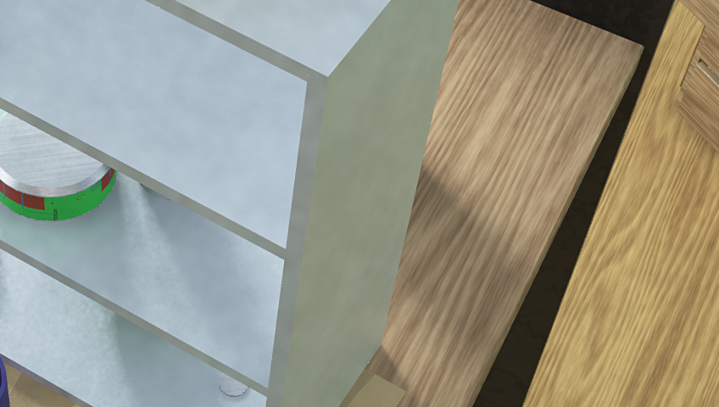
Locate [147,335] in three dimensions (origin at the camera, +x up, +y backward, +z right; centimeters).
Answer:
(-9.8, -120.2, -15.8)

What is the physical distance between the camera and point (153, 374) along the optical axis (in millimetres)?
1183

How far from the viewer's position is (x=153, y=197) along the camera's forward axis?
1093 millimetres

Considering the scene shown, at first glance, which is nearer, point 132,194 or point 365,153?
point 365,153

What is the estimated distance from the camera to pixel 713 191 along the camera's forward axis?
2340 millimetres

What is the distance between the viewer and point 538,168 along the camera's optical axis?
135.7 cm

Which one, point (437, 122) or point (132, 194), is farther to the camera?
point (437, 122)

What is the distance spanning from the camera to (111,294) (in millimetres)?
1042

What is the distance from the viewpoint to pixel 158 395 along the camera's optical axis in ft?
3.846

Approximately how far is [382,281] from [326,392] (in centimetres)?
8.7

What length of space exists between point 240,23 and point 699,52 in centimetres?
164.1

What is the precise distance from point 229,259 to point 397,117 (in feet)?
0.625

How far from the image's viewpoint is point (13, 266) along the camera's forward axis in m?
1.226

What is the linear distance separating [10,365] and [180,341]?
212 millimetres

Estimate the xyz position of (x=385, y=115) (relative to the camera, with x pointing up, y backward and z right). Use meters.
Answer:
(0.049, -0.912, 0.015)

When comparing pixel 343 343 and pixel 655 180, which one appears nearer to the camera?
pixel 343 343

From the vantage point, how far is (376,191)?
0.980 meters
